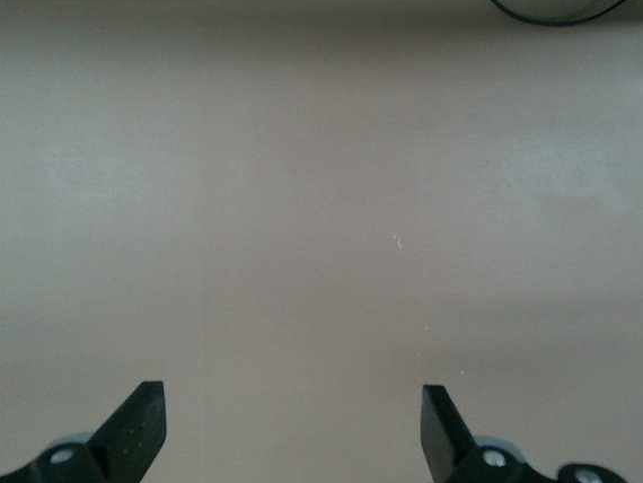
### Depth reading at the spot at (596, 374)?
594 mm

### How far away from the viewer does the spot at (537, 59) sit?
577 mm

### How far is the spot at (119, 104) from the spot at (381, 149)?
350 mm

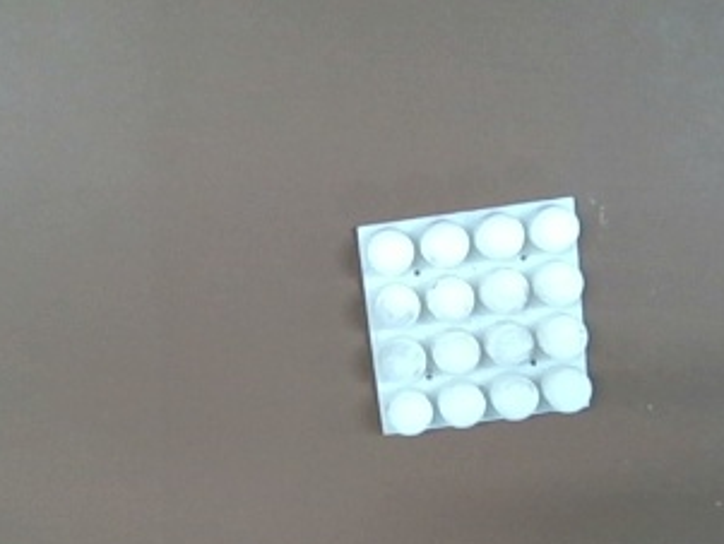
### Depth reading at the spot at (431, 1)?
545 mm

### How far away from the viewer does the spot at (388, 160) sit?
552 mm

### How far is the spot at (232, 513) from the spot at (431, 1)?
323 mm

